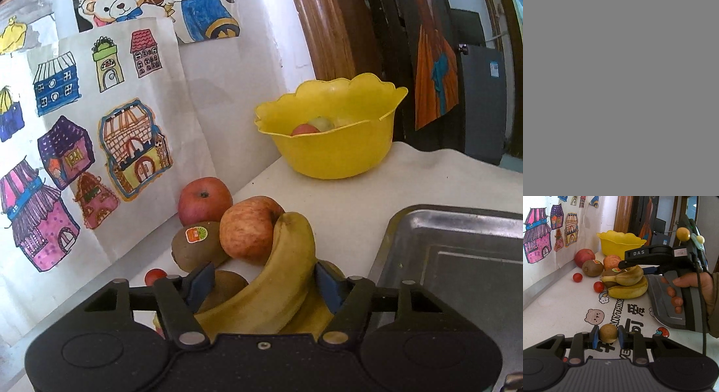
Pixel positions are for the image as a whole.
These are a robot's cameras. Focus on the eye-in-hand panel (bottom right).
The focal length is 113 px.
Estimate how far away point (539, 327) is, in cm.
15.8
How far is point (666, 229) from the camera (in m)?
1.796
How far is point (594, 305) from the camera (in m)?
0.223
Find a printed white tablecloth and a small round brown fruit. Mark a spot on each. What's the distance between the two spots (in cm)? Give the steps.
Printed white tablecloth: at (561, 310), depth ≈ 19.9 cm
Small round brown fruit: at (608, 332), depth ≈ 13.2 cm
Difference across the image ≈ 8.9 cm
Depth difference = 19.9 - 13.2 = 6.7 cm
Straight-line distance = sqrt(difference across the image^2 + depth difference^2) = sqrt(8.9^2 + 6.7^2) = 11.1 cm
